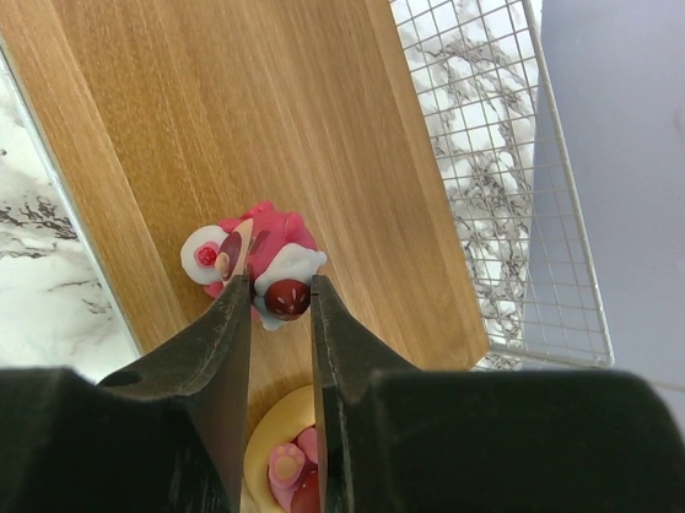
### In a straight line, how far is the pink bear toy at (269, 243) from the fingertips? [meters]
Around 0.015 meters.

